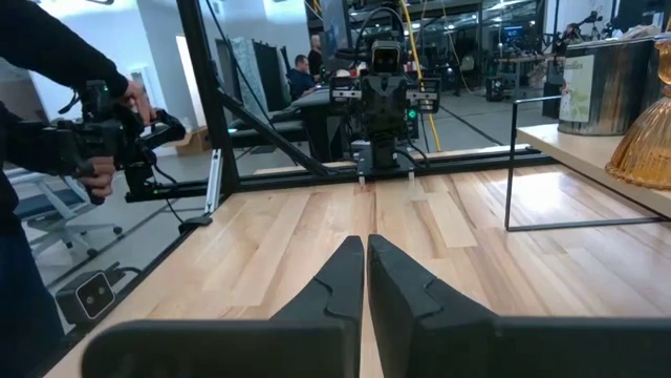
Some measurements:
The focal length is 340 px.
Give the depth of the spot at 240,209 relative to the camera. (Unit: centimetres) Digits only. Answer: 70
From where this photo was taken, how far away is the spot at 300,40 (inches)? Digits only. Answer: 184
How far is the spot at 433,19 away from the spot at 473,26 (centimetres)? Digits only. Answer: 55
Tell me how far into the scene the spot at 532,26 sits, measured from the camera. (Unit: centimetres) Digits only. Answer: 449
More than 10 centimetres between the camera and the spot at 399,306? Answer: No
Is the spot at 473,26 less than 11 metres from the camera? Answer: Yes
